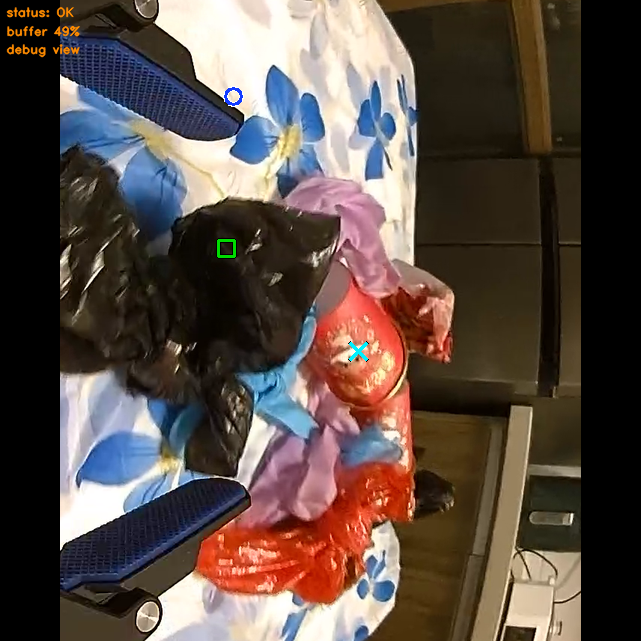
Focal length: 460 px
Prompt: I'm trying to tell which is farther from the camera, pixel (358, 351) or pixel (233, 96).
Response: Pixel (358, 351).

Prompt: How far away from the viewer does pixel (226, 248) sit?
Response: About 14.5 cm.

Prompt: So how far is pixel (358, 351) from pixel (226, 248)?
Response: About 14.2 cm.

